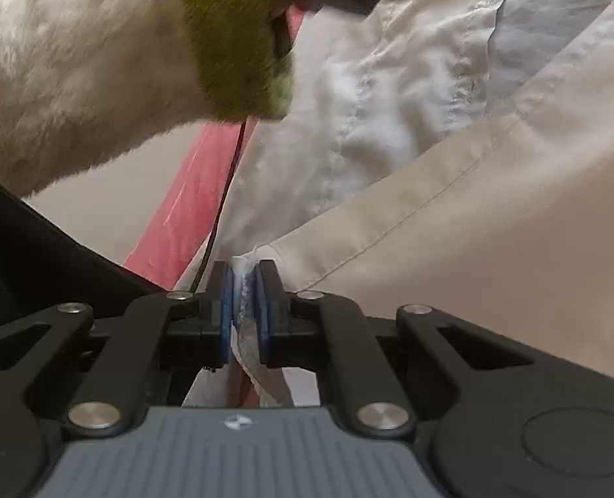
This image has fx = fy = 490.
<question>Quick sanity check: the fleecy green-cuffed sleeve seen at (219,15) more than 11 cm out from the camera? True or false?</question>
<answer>True.</answer>
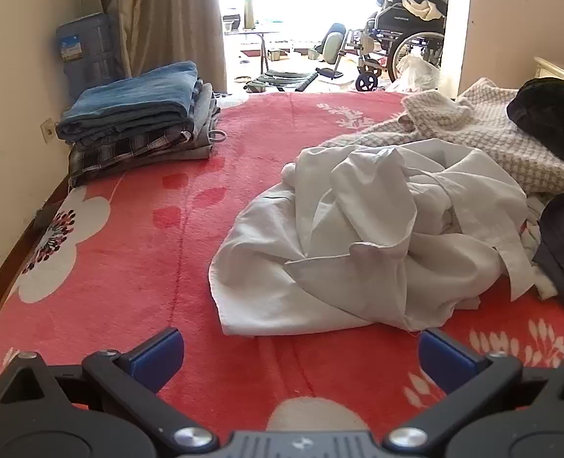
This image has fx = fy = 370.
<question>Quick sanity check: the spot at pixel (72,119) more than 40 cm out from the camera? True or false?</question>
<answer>True.</answer>
